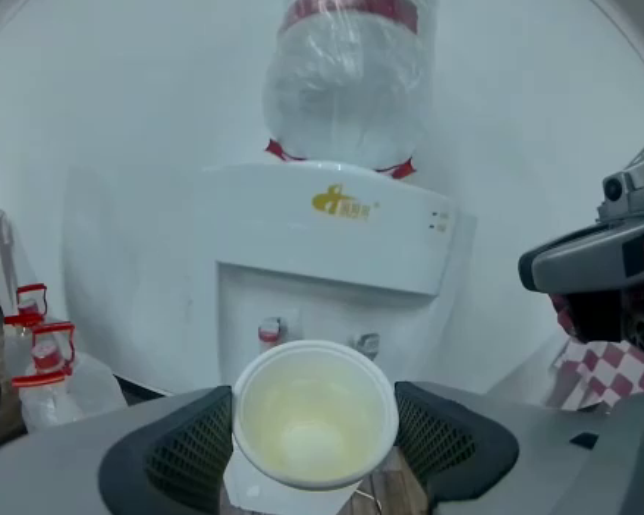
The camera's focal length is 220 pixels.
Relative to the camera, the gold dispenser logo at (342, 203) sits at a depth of twenty centimetres.
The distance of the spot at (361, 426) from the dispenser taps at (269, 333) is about fifteen centimetres.
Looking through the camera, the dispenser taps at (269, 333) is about twenty-one centimetres away.
